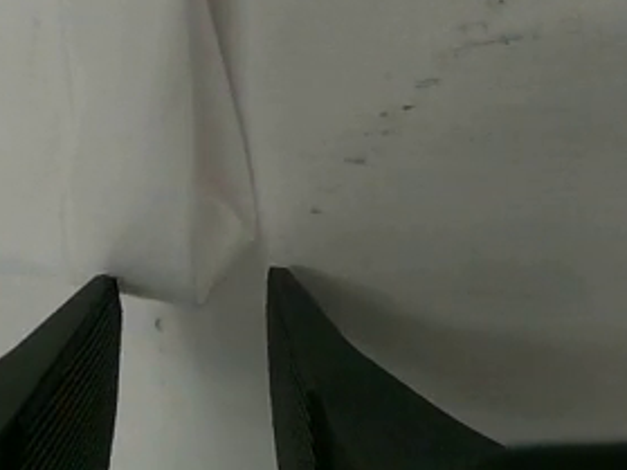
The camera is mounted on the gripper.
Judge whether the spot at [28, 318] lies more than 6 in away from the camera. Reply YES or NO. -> YES
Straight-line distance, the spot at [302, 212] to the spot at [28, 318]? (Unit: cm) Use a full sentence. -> Measured point to point, the spot at [302, 212] and the spot at [28, 318] are 8.2 cm apart.
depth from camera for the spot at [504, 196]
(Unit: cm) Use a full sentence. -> In camera coordinates, the spot at [504, 196] has a depth of 12.6 cm.
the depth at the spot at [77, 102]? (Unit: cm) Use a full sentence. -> The distance between the lens and the spot at [77, 102] is 16.7 cm.
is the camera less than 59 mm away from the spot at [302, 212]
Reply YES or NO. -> NO
